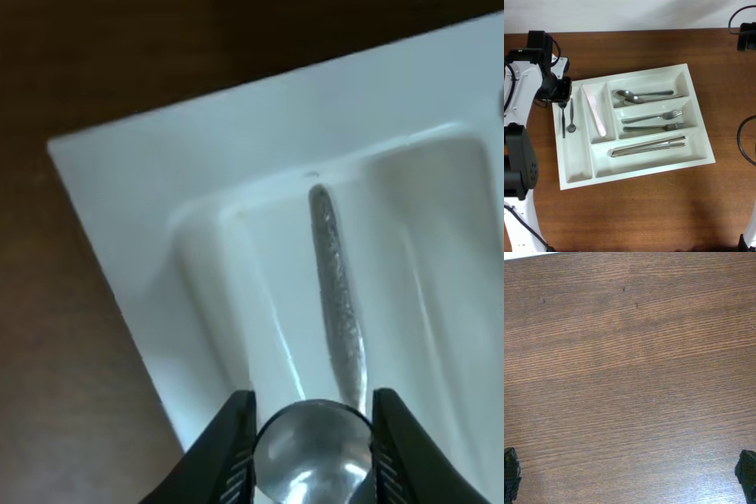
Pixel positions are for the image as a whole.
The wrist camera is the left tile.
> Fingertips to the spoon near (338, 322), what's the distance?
It's 68 millimeters.
